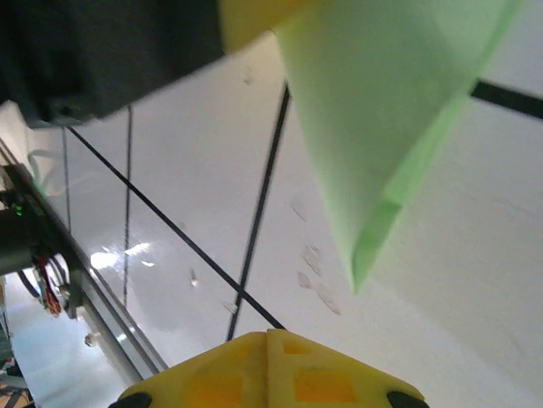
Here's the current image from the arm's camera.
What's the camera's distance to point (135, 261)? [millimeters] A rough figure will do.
231 millimetres.
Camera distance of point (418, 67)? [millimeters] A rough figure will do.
90 millimetres.
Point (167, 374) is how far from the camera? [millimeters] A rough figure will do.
69 millimetres.
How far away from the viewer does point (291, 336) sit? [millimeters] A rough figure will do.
84 millimetres.
